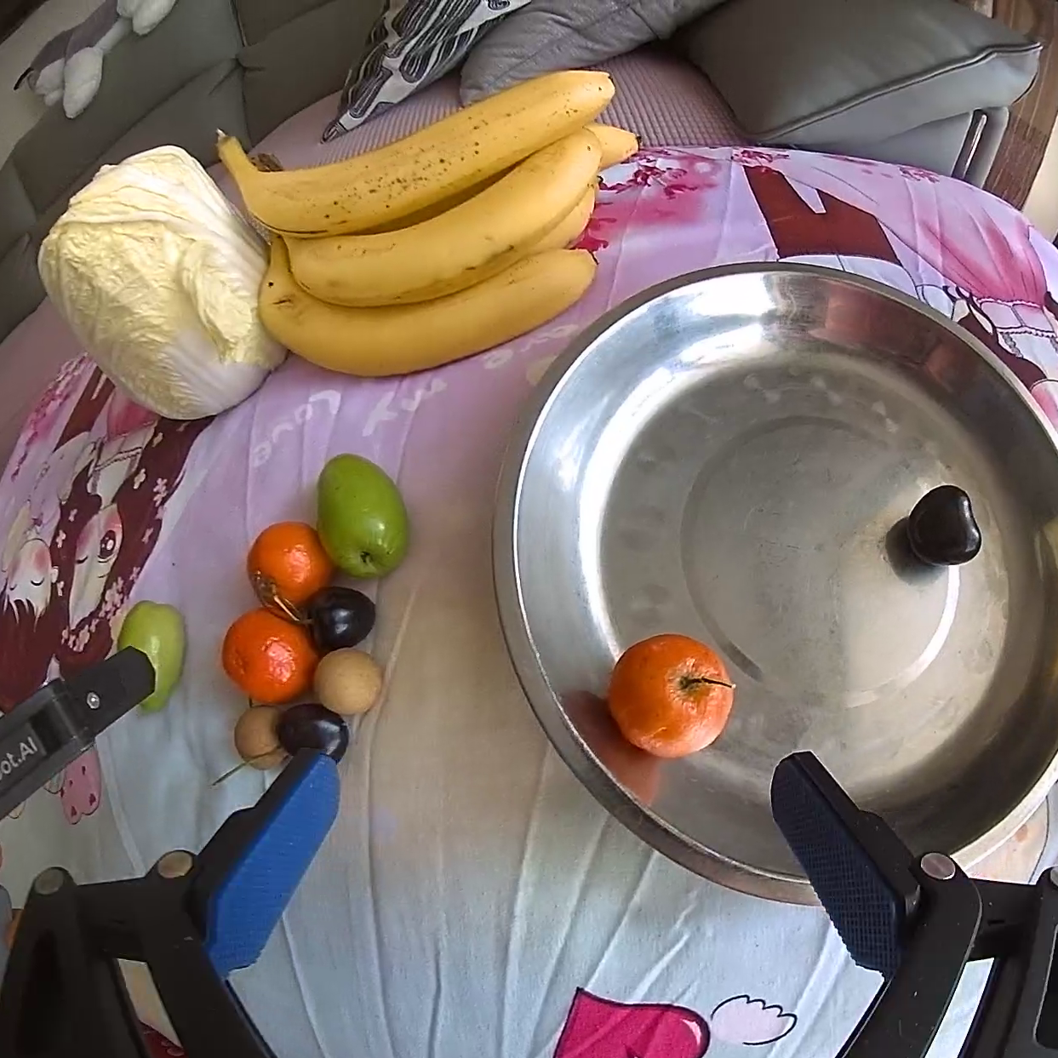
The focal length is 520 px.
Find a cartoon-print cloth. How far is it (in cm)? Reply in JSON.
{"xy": [499, 937], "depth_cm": 15.5}
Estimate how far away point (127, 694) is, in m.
0.13
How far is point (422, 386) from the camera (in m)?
0.23
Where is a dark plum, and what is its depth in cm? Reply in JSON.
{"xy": [940, 523], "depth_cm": 14.8}
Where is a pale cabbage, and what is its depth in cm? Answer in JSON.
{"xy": [158, 281], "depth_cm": 14.7}
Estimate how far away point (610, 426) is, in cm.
19.3
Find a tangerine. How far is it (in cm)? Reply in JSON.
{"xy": [669, 693], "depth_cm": 14.4}
